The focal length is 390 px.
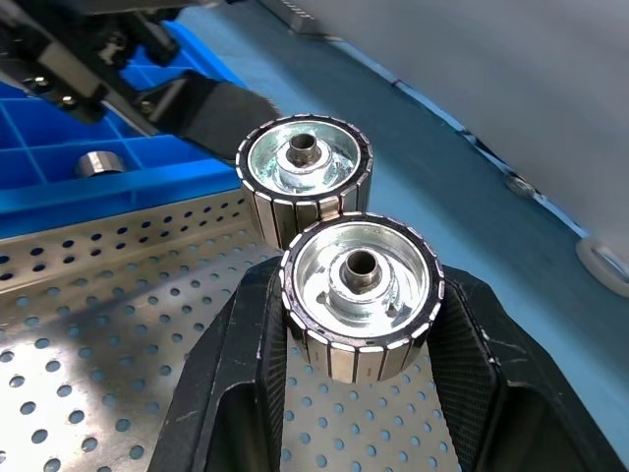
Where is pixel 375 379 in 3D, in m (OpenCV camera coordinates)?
(0.014, 0.031, 0.081)

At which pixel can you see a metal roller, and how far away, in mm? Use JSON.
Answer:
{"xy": [359, 339], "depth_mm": 74}

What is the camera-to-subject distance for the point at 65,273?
218mm

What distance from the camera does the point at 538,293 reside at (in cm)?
39.7

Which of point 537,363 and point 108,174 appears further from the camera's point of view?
point 108,174

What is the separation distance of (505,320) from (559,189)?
0.564m

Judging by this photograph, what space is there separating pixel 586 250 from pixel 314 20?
22.80 inches

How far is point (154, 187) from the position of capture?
0.706ft

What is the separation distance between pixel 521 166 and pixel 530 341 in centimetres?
58.0

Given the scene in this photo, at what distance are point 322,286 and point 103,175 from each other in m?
0.190

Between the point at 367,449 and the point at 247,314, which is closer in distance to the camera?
the point at 247,314

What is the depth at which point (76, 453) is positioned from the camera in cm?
16.6

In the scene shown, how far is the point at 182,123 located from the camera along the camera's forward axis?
5.54 inches

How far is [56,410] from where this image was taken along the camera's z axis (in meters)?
0.174

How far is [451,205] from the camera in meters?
0.462

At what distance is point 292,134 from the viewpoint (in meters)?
0.106

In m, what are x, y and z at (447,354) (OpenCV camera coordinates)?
(0.029, 0.025, 0.078)
